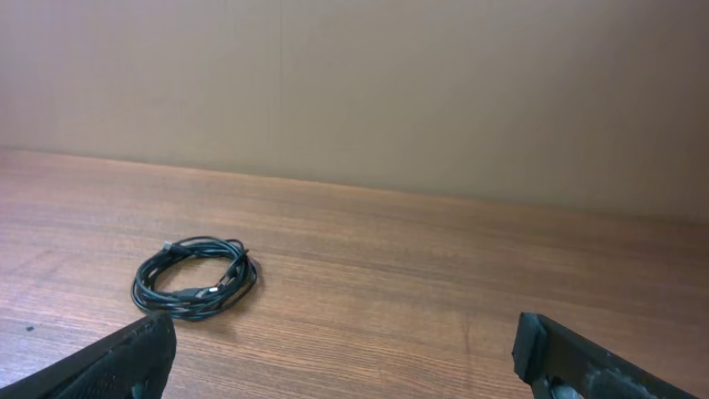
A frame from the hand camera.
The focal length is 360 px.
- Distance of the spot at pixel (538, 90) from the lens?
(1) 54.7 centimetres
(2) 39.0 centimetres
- (1) 54.7 centimetres
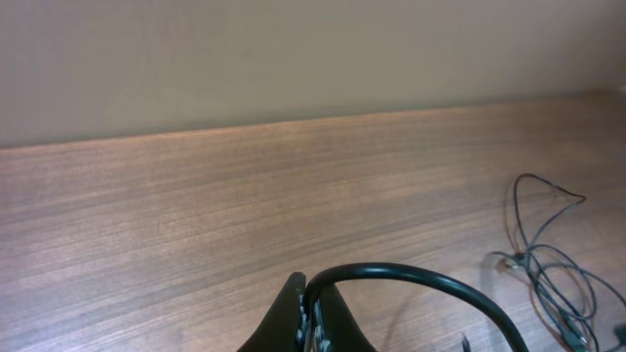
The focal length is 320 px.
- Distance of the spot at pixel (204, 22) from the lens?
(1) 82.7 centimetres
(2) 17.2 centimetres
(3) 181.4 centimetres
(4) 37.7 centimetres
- (4) 37.7 centimetres
